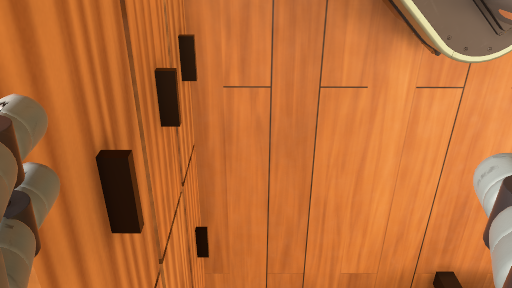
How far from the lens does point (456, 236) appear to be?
134.0cm

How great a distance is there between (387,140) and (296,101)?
0.295m

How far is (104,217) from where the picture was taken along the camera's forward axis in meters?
0.435

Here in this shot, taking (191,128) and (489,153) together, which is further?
(489,153)

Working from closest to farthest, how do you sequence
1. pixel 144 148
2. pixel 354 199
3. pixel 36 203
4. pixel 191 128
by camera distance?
1. pixel 36 203
2. pixel 144 148
3. pixel 191 128
4. pixel 354 199

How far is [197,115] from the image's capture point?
3.692 ft

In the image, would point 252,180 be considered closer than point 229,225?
Yes

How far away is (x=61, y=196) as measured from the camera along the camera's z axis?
33.8 cm

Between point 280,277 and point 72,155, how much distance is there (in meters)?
1.192

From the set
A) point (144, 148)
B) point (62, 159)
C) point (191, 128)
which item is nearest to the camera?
point (62, 159)

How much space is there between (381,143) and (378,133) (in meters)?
0.035

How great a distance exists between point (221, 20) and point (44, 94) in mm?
746

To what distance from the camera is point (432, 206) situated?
4.199 feet

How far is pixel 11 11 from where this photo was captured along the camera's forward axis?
0.877 ft

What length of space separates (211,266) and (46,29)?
47.39 inches

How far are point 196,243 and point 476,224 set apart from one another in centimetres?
90.6

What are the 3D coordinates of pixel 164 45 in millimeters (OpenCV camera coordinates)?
(-164, -177, 725)

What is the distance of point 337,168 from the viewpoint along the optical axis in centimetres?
121.1

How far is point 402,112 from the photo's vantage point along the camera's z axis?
112.3 centimetres

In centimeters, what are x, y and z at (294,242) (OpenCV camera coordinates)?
(12.9, 33.0, 135.0)

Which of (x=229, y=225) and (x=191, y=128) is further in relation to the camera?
(x=229, y=225)

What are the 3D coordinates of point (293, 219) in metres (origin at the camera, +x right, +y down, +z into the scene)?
(0.121, 0.244, 1.303)

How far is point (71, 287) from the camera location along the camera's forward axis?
14.04 inches
